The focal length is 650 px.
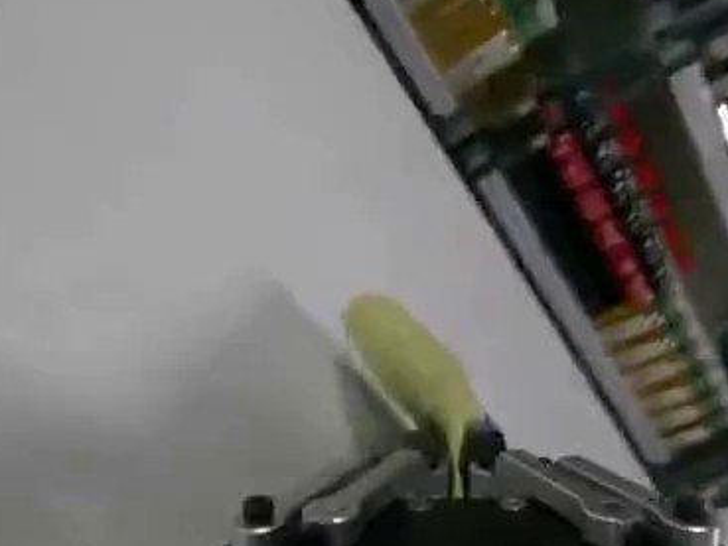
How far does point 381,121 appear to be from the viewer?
45.9 cm

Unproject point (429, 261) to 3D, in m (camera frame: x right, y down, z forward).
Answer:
(0.044, -0.008, 0.426)

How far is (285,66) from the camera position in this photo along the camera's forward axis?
13.78 inches

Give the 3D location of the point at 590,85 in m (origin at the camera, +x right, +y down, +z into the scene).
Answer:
(0.336, -0.277, 0.940)

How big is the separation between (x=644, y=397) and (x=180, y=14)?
54.50 inches

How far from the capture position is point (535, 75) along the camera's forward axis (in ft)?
3.303

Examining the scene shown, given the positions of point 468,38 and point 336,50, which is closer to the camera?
point 336,50

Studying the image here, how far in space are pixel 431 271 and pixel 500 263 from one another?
192mm

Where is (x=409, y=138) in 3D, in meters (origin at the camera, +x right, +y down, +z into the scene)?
(0.036, -0.103, 0.501)

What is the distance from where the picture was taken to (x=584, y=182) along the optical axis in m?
1.144

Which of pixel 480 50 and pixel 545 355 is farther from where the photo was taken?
pixel 480 50

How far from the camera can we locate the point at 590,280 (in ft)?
4.179

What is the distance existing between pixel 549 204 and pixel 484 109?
258 millimetres

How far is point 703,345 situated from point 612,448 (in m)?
0.772

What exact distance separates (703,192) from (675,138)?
0.525ft

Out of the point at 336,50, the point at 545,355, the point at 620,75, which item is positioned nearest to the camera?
the point at 336,50

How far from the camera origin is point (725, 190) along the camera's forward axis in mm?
1118

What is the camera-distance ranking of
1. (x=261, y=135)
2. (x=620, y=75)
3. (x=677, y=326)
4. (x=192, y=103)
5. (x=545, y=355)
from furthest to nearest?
(x=677, y=326)
(x=620, y=75)
(x=545, y=355)
(x=261, y=135)
(x=192, y=103)

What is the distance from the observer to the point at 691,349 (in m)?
1.325

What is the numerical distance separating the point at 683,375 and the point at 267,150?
1.334 metres

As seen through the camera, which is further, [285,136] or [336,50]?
[336,50]

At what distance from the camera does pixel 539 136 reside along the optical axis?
993mm

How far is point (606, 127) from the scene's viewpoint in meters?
1.098
